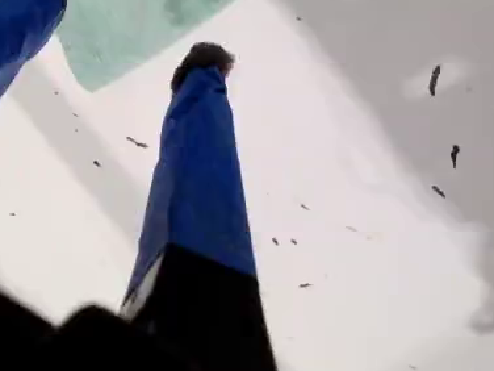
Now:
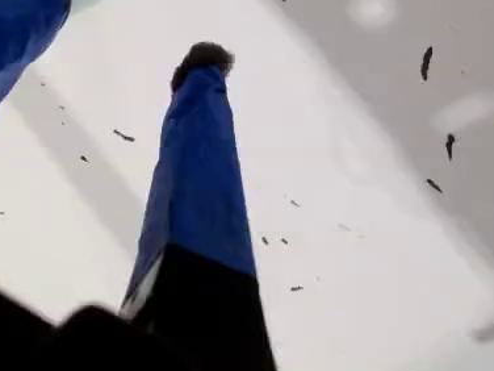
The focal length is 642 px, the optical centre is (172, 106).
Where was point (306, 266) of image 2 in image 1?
[314, 264]
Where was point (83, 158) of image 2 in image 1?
[96, 163]
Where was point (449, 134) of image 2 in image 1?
[454, 145]
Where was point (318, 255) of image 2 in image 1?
[326, 255]
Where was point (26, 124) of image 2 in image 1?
[39, 130]
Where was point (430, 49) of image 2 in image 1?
[438, 67]
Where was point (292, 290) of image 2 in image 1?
[300, 286]
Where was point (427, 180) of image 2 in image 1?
[432, 187]
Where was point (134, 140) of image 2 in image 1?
[147, 146]
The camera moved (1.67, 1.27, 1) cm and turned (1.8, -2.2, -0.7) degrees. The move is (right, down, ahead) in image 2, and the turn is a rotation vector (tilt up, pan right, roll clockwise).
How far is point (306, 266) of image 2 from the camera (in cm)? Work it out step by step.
Same point in image 1: (314, 264)
Lens distortion: small
Without the rotation = (314, 264) rotated by (-1.8, 2.2, 0.7) degrees = (339, 289)
Parallax in x = 339 − 306 = 33 px
Pixels from centre = 339 − 172 = 167 px
Depth = (focal length × move right − pixels from centre × move ahead) ÷ parallax = (642 × 1.67 − 167 × 1) ÷ 33 = (1072.14 − 167) ÷ 33 = 905.14 ÷ 33 = 27.4 cm
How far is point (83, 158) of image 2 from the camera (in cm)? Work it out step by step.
Same point in image 1: (96, 163)
Lens distortion: small
Without the rotation = (96, 163) rotated by (-1.8, 2.2, 0.7) degrees = (120, 182)
Parallax in x = 120 − 83 = 37 px
Pixels from centre = 120 − 172 = -52 px
Depth = (focal length × move right − pixels from centre × move ahead) ÷ parallax = (642 × 1.67 − (-52) × 1) ÷ 37 = (1072.14 − (-52)) ÷ 37 = 1124.14 ÷ 37 = 30.4 cm
